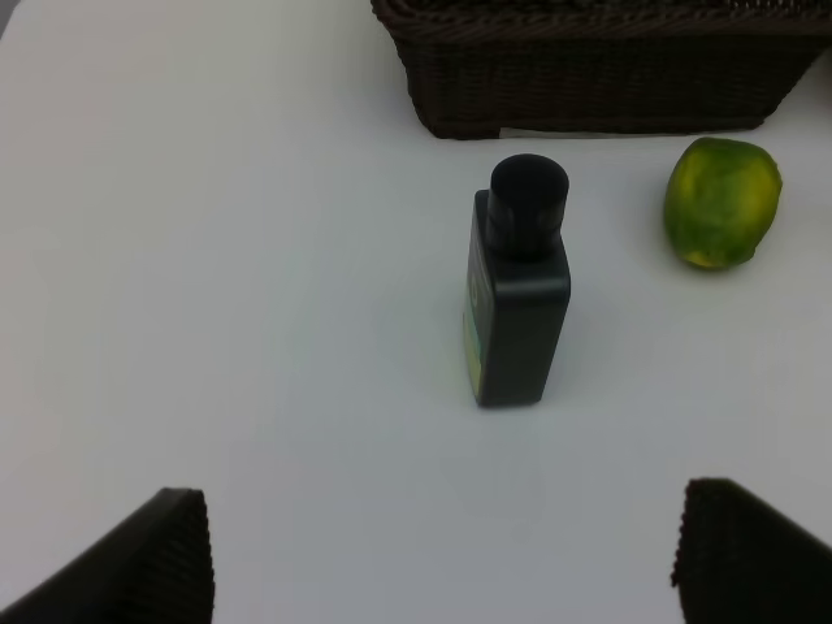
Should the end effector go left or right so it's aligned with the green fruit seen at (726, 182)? right
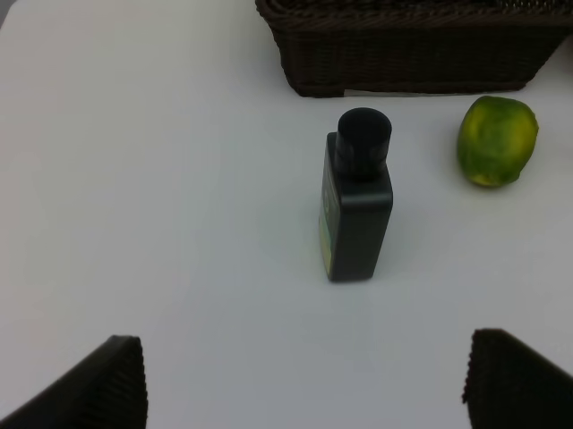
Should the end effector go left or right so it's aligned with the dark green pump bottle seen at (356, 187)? right
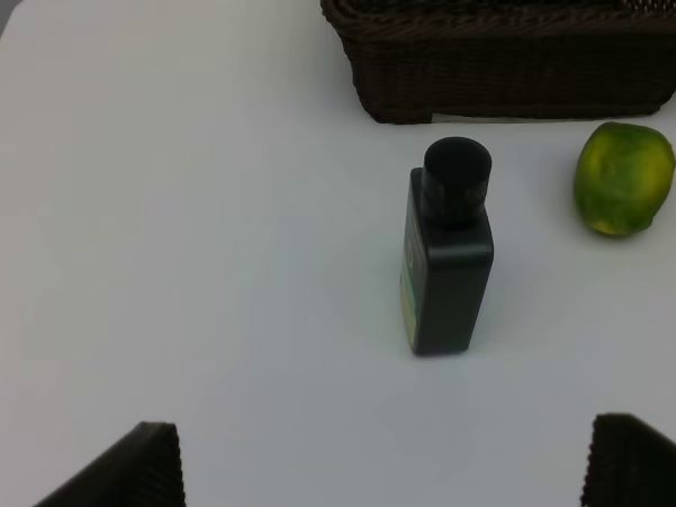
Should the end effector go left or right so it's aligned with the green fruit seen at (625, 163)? right
